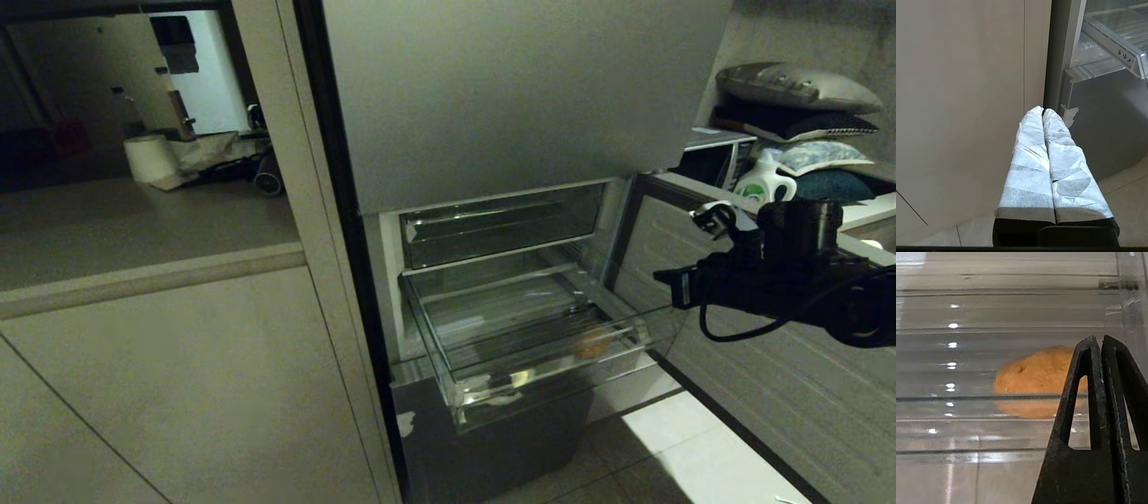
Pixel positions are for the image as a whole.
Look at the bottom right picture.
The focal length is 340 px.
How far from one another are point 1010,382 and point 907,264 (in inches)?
9.24

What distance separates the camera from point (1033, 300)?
0.445 metres

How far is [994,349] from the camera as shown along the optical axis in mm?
427

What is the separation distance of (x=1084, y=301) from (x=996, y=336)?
0.122m

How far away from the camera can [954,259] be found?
1.426 feet

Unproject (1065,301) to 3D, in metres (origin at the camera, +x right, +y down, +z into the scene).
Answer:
(0.057, -0.100, 0.441)

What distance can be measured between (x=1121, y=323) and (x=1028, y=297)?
126 millimetres

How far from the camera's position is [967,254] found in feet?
1.429

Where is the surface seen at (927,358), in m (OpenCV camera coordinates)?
(-0.110, -0.024, 0.427)

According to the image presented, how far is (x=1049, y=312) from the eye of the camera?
1.443 feet

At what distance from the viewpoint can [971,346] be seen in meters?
0.428

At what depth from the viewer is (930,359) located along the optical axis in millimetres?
426

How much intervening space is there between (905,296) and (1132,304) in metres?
0.280

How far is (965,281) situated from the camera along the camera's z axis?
1.436ft
